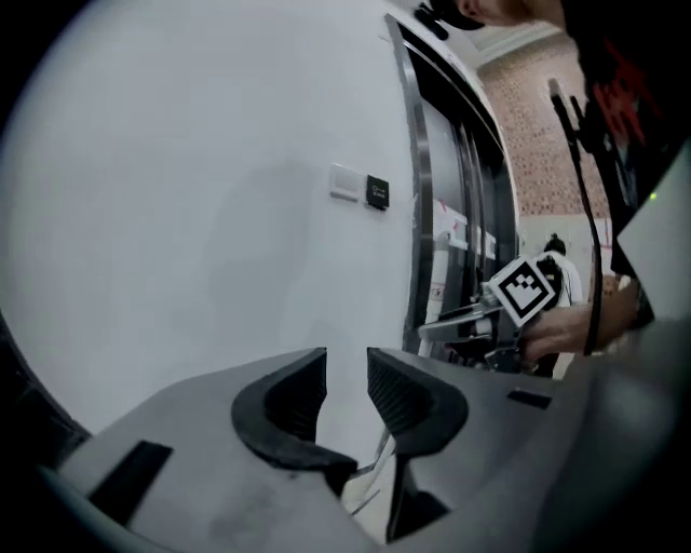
depth from camera for the small black plate at (x=376, y=192)
I need it in centimeters. No need to be exact.
Answer: Estimated at 44 cm.
Estimate, in the real 3D scene, the distance from the switch at (x=347, y=180) to the small black plate at (x=376, y=192). I need it in centimeters. No need to be exact.
Answer: I get 10 cm.
please estimate depth for the switch at (x=347, y=180)
I need it in centimeters. No need to be exact.
Answer: I'd estimate 41 cm.
Which one is farther, camera-wise: point (x=414, y=142) or point (x=224, y=264)?
Answer: Point (x=414, y=142) is further away.
